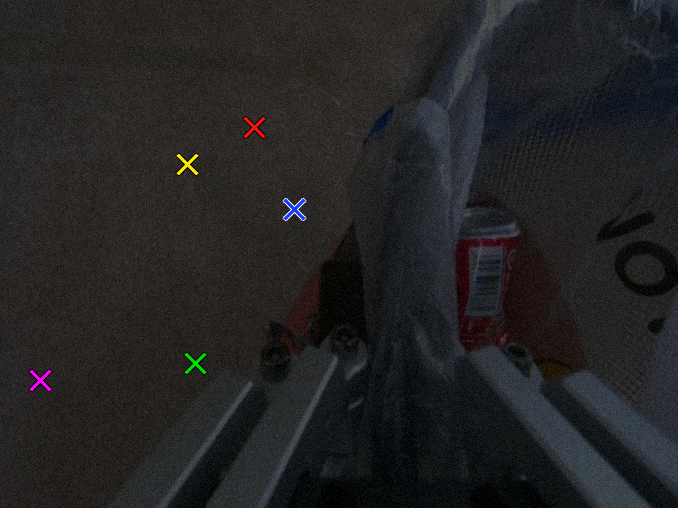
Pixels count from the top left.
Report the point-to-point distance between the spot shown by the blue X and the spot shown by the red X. 5.2 inches
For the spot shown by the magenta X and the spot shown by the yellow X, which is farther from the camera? the spot shown by the yellow X
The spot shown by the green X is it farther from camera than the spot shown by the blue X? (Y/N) N
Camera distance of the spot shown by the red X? 22.1 inches
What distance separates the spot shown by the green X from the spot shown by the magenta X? 5.7 inches
